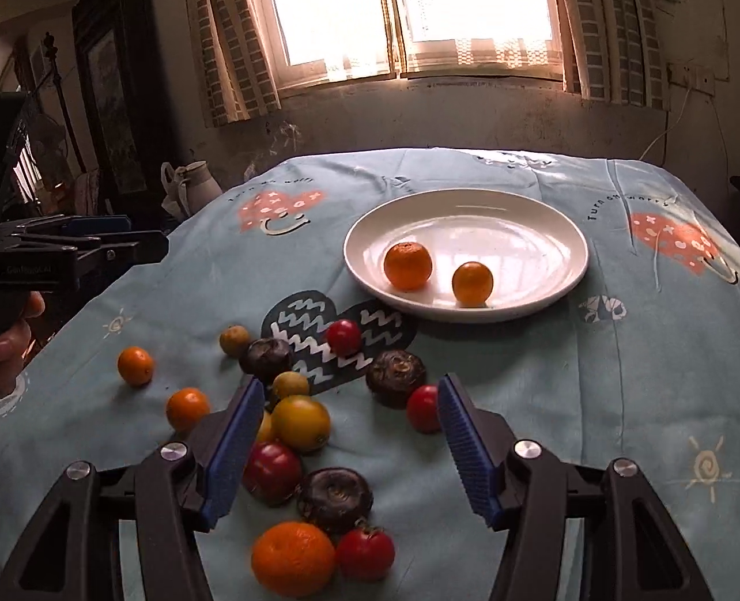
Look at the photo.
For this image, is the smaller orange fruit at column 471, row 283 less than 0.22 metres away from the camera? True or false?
False

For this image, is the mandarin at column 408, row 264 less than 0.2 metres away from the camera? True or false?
False

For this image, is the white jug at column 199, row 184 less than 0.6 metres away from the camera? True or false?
False

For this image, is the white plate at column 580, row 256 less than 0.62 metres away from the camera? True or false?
True

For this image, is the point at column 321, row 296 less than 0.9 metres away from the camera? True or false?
True

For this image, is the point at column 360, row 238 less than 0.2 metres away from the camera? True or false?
False

